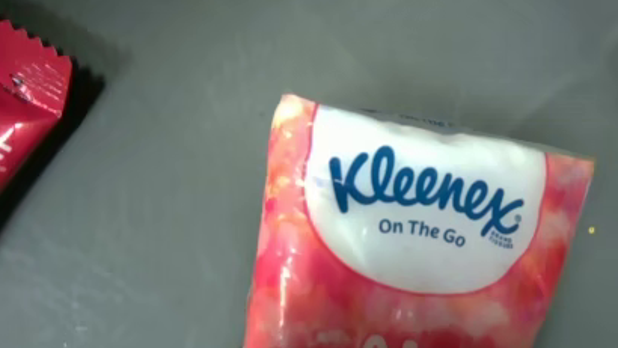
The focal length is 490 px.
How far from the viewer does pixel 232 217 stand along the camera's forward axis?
0.108 meters

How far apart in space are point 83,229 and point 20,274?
1.7cm

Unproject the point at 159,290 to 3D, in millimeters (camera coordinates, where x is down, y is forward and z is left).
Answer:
(25, 109, 32)

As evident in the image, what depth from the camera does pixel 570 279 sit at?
0.101 metres

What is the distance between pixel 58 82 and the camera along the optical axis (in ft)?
0.344

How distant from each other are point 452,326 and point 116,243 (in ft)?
0.246

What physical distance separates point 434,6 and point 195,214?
0.222 feet

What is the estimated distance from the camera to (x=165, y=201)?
10.9 cm

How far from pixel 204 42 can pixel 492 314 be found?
3.10 inches

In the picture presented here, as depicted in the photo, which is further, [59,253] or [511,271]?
[59,253]

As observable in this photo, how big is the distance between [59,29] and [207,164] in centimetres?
4.0

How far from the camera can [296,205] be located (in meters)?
0.069

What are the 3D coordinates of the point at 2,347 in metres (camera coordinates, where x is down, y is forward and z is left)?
(0.037, 0.112, 0.065)

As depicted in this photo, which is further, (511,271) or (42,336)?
(42,336)

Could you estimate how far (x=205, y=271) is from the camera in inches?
4.27

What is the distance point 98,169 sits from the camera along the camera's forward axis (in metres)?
0.110

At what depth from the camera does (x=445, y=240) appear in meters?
0.067

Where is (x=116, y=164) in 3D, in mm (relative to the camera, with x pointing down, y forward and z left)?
(-2, 110, 40)

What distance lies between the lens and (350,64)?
0.346 ft

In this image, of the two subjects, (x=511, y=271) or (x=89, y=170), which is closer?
(x=511, y=271)

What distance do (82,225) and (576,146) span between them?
0.108m
